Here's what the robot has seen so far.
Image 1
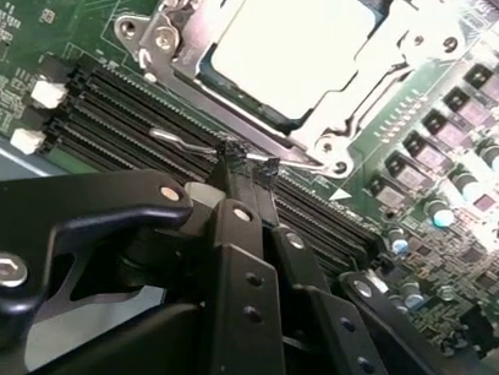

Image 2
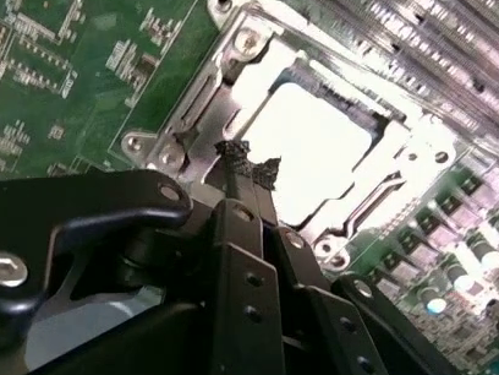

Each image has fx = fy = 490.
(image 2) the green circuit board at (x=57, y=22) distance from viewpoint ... 0.149 meters
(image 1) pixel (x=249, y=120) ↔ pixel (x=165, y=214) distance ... 0.082 meters
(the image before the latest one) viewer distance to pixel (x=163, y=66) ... 0.170 meters
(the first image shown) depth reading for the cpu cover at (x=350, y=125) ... 0.181 meters
